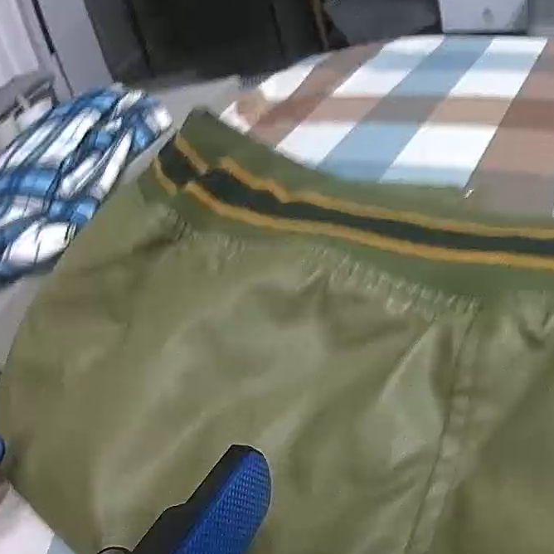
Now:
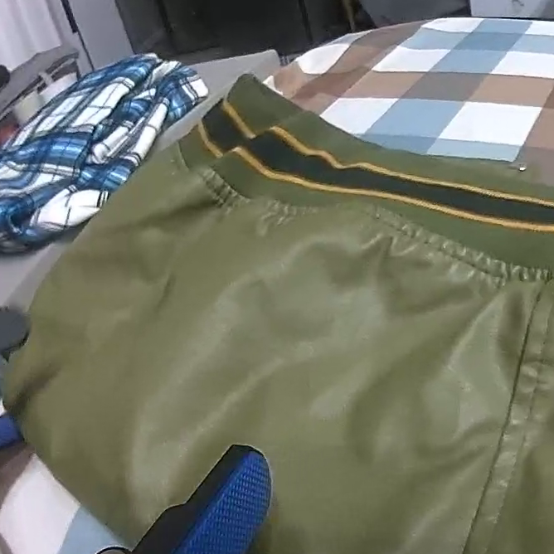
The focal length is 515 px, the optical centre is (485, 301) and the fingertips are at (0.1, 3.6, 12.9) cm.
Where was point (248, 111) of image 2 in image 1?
[201, 146]
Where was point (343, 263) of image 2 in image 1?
[284, 300]
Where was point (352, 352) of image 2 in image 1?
[295, 386]
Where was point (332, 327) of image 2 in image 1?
[276, 362]
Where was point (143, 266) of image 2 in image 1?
[108, 303]
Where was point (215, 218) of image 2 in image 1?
[172, 254]
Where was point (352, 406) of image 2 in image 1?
[294, 439]
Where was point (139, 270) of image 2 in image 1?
[105, 306]
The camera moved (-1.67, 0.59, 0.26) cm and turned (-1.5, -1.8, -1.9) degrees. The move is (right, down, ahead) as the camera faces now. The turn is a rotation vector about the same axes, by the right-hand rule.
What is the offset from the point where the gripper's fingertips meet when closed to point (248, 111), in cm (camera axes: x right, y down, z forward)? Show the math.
Match in image 1: (201, 146)
Lens distortion: too large to triangulate
Depth ≈ 24.4 cm
Right of the camera ≈ -12.9 cm
Down from the camera ≈ -10.3 cm
From the fingertips = (right, down, depth) − fingertips = (-12.9, -10.3, 24.4) − (0.1, 3.6, 12.9) = (-13.0, -13.9, 11.5) cm
Would closing now pinch that exact spot? no
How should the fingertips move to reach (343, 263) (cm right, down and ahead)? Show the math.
Match in image 1: (284, 300)
Lens distortion: too large to triangulate
Depth ≈ 19.9 cm
Right of the camera = (x − centre x) × depth / focal length = (343 − 485) × 19.9 / 515 = -5.5 cm
Down from the camera = (y − centre y) × depth / focal length = (263 − 301) × 19.9 / 515 = -1.5 cm
From the fingertips = (right, down, depth) − fingertips = (-5.5, -1.5, 19.9) − (0.1, 3.6, 12.9) = (-5.6, -5.1, 7.0) cm
Would closing now pinch that exact spot? no
